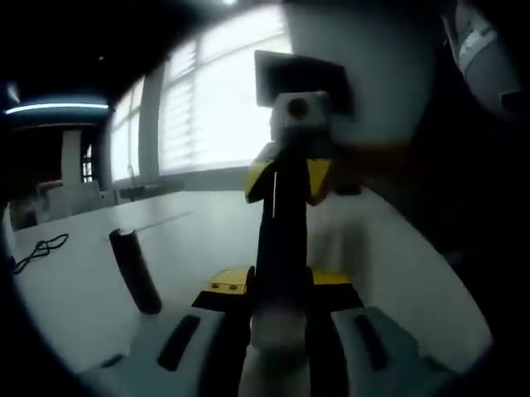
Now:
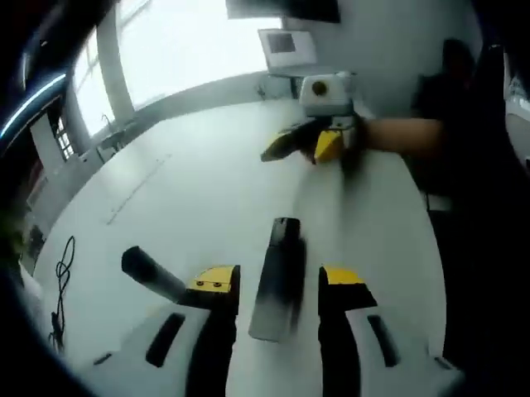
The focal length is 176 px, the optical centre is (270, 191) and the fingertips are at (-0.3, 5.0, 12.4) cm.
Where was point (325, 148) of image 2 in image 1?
[321, 182]
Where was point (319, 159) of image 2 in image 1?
[317, 196]
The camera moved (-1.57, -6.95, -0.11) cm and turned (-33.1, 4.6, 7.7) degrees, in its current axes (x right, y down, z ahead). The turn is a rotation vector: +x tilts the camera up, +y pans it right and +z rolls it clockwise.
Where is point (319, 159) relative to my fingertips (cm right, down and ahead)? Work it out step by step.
Match in image 1: (317, 196)
Lens distortion: small
Corrected for the turn = (317, 196) rotated by (33.1, -4.6, -7.7) degrees = (301, 78)
Parallax in y = 78 - 159 = -81 px
Pixels from centre = 78 - 191 = -113 px
Depth = (focal length * move down - pixels from centre * move ahead) / parallax = (176 * (-6.95) - (-113) * (-0.11)) / (-81) = (-1223.2 - 12.43) / (-81) = -1235.63 / (-81) = 15.3 cm
Right of the camera ≈ 4.4 cm
Down from the camera ≈ -2.9 cm
Offset = (right, down, depth) - fingertips = (4.4, -2.9, 15.3) - (-0.3, 5.0, 12.4) = (4.7, -7.9, 2.9) cm
Would closing now pinch that exact spot? no
